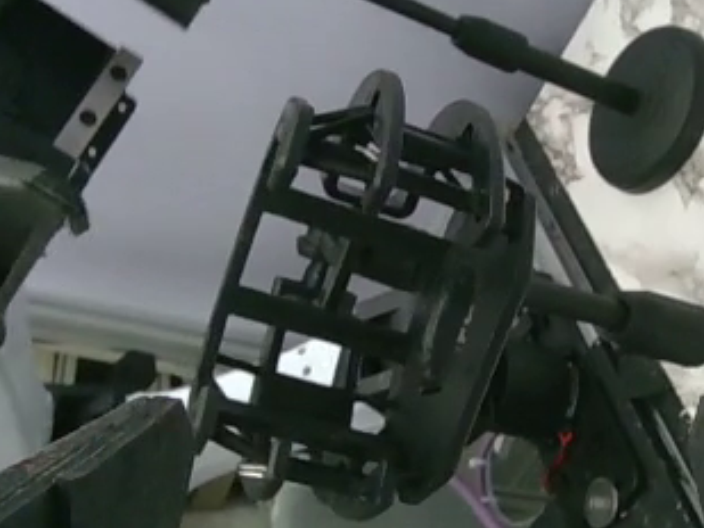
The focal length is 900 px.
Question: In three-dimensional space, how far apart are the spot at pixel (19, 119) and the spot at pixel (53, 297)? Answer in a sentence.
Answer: The spot at pixel (19, 119) and the spot at pixel (53, 297) are 561 millimeters apart.

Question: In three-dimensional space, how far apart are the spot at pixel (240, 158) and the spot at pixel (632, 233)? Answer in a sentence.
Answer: The spot at pixel (240, 158) and the spot at pixel (632, 233) are 355 millimeters apart.

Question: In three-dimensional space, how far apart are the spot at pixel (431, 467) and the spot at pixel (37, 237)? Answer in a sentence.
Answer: The spot at pixel (431, 467) and the spot at pixel (37, 237) are 126 millimeters apart.

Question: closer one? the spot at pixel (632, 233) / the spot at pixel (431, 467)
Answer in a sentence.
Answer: Comparing the spot at pixel (632, 233) with the spot at pixel (431, 467), the nearer to the camera is the spot at pixel (431, 467).

